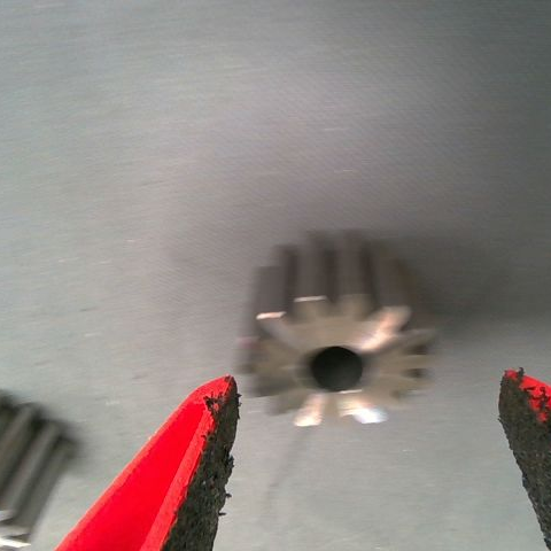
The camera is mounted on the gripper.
gripper aperture needed for the flared-tooth steel gear at x=341, y=333 (centimetres)? Leave out the unit. 3.7
how far away is the flared-tooth steel gear at x=341, y=333 from the camera in this shot
In centimetres, please. Leave out the unit. 8.9
